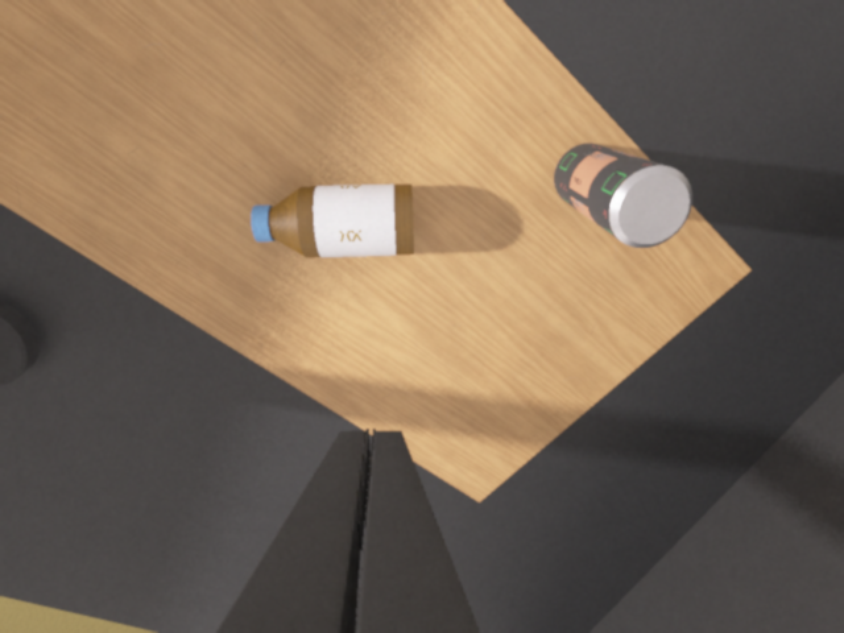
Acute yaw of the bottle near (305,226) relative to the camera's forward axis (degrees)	86°
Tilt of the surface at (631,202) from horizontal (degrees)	0°
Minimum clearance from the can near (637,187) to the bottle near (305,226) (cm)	12.4 cm
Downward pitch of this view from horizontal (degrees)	64°
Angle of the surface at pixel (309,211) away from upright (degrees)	59°
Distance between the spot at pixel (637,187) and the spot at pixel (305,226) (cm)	23.8 cm
